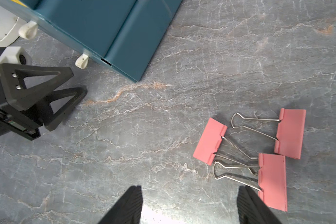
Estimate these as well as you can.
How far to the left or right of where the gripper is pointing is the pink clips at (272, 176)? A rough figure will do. I'd say 9cm to the right.
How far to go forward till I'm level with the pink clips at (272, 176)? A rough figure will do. Around 6cm to go.
